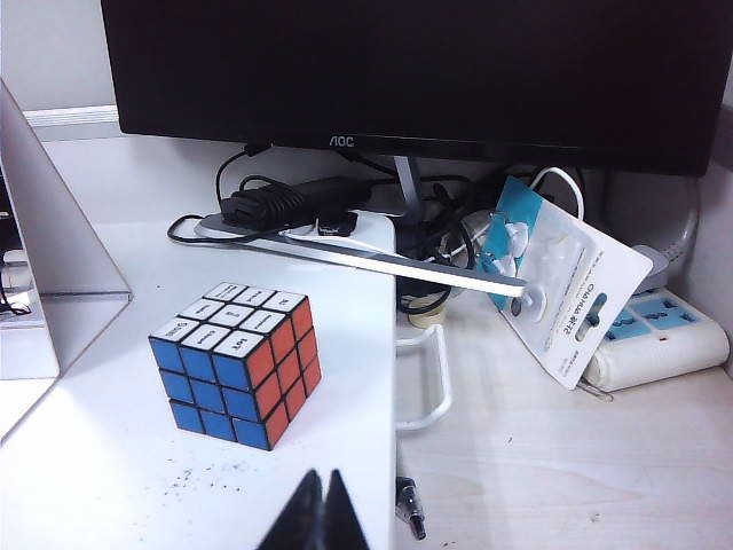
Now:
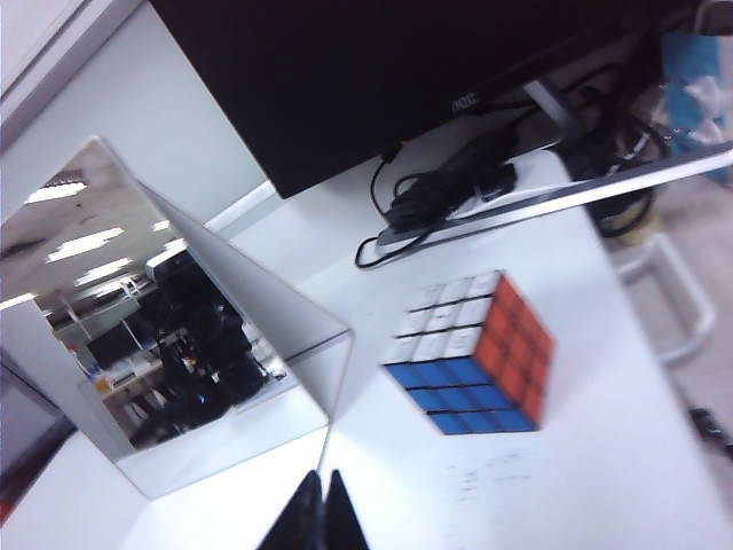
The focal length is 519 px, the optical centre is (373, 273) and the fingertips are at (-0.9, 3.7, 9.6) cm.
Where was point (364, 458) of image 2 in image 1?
[83, 423]
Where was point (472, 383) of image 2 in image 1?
[230, 385]
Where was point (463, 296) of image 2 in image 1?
[260, 303]
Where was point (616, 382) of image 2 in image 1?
[354, 431]
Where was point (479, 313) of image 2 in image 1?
[268, 324]
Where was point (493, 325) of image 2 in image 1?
[274, 340]
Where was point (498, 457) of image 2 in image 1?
[220, 464]
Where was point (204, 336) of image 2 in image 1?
out of view
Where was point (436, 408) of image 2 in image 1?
[182, 398]
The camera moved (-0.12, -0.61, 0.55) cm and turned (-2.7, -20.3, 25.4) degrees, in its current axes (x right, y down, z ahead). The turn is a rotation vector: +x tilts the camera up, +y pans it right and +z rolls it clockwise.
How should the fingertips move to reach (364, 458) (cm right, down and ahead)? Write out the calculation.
Same point in image 1: (83, 423)
Lens distortion: small, but the point shifts too little to triangulate reliably
Depth: about 31.0 cm
Right of the camera = (x - centre x) * depth / focal length = (364 - 373) * 31.0 / 519 = -0.5 cm
Down from the camera = (y - centre y) * depth / focal length = (458 - 273) * 31.0 / 519 = 11.1 cm
Offset = (right, down, depth) - fingertips = (-0.5, 11.1, 31.0) - (-0.9, 3.7, 9.6) = (0.4, 7.4, 21.4) cm
Is that point where the fingertips would close? no
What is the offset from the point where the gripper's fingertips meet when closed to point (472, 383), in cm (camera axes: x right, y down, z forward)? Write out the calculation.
Same point in image 1: (230, 385)
Lens distortion: small
Corrected for the turn = (230, 385) rotated by (2.7, 20.3, -25.4) degrees = (467, 368)
Disparity in y = 368 - 383 = -15 px
Pixels from centre = 368 - 273 = 95 px
Depth = (focal length * move down - pixels from centre * move ahead) / disparity = (519 * (-0.61) - 95 * 0.55) / (-15) = (-316.59 - 52.25) / (-15) = -368.84 / (-15) = 24.6 cm
Right of the camera = (x - centre x) * depth / focal length = (472 - 373) * 24.6 / 519 = 4.7 cm
Down from the camera = (y - centre y) * depth / focal length = (383 - 273) * 24.6 / 519 = 5.2 cm
Offset = (right, down, depth) - fingertips = (4.7, 5.2, 24.6) - (-0.9, 3.7, 9.6) = (5.6, 1.5, 15.0) cm
Is that point where the fingertips would close? no
